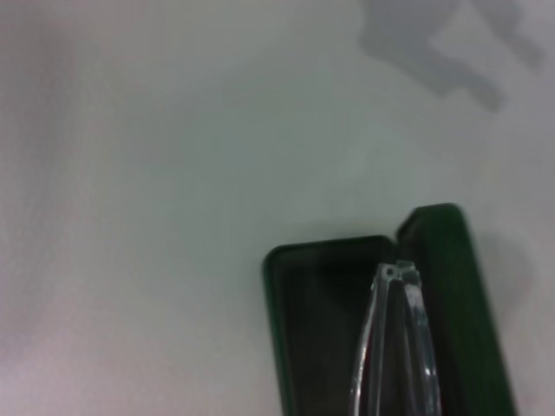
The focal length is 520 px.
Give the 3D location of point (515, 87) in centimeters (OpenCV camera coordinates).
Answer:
(13.5, -7.1, 30.9)

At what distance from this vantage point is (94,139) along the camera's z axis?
0.244 m

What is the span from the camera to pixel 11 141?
0.772 ft

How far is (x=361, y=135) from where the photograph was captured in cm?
27.6

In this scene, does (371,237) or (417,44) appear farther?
(417,44)

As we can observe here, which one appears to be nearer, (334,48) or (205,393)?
(205,393)

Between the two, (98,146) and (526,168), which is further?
(526,168)

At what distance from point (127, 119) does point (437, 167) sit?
6.33 inches

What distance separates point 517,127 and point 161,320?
0.221 meters

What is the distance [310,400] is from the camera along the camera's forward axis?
226mm

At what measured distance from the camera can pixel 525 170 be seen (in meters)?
0.295

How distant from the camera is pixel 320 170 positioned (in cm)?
26.6

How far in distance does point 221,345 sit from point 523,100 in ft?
0.722

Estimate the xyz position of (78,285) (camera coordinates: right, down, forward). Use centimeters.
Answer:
(-8.7, 3.3, 22.5)

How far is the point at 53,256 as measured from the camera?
0.226m

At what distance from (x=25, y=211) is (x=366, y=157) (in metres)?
0.163

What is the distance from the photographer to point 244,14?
280mm

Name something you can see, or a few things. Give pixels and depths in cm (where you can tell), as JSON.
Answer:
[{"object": "case", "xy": [316, 329], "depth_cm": 23.3}, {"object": "glasses", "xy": [399, 346]}]
